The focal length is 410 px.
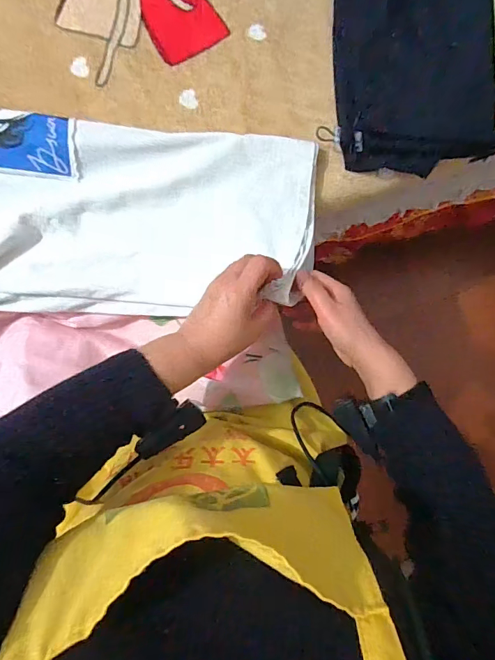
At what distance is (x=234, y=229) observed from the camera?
1.772ft

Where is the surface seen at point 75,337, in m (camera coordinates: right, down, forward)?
(-0.231, 0.015, 0.585)

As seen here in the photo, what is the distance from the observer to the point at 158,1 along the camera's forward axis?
1.856 feet

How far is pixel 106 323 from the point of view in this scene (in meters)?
0.583

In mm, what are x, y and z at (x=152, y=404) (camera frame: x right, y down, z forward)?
(-91, 75, 403)

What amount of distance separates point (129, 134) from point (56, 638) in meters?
0.521

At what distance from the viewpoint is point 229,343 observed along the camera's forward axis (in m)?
0.404

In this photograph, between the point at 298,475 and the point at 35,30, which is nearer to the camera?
the point at 298,475

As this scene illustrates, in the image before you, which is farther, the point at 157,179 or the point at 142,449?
the point at 157,179

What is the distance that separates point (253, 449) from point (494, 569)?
251 mm

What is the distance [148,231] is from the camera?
559 millimetres

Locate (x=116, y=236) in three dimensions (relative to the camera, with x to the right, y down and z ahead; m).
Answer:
(-0.165, -0.116, 0.555)

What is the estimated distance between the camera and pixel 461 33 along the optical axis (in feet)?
1.777

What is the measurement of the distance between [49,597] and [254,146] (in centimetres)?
50.2

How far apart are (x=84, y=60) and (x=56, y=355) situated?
367 millimetres

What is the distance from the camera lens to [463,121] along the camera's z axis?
52.8 centimetres

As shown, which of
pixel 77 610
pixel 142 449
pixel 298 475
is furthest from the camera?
pixel 298 475

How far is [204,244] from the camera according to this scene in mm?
551

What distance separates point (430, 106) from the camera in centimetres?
54.0

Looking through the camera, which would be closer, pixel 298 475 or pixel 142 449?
pixel 142 449

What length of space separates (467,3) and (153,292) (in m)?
0.549

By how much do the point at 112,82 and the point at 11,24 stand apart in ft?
0.433

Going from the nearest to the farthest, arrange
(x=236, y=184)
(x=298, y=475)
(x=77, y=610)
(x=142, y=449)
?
1. (x=77, y=610)
2. (x=142, y=449)
3. (x=298, y=475)
4. (x=236, y=184)
